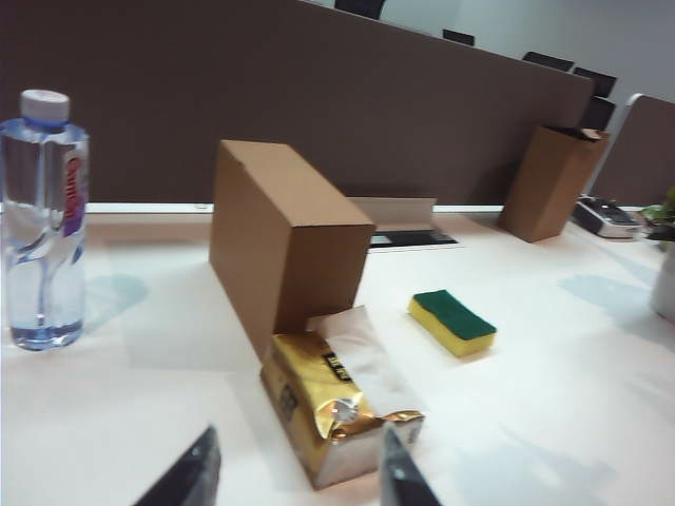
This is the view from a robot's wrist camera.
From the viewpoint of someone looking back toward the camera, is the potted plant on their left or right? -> Left.
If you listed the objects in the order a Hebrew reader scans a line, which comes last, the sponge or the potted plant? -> The sponge.
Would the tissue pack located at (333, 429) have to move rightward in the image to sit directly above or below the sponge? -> Yes.
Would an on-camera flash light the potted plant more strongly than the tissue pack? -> No.
